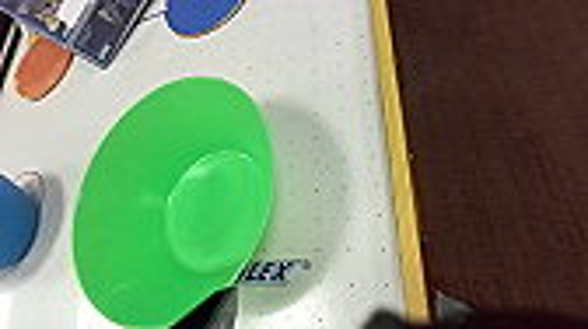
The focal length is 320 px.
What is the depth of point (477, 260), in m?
0.84
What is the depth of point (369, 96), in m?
0.27
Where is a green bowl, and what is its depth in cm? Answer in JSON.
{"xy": [176, 201], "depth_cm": 32.1}
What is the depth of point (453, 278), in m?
0.85
